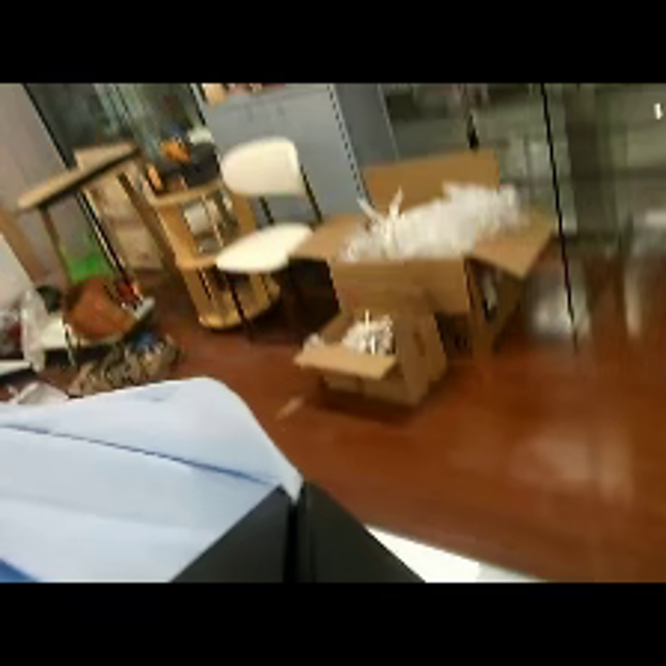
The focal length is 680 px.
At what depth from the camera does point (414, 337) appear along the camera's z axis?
2.721 metres

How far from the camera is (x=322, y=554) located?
14.7cm

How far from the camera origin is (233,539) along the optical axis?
0.489 ft

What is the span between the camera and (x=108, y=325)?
148.66 inches

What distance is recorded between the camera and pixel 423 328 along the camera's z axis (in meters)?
2.748

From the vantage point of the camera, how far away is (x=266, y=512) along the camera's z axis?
0.168m
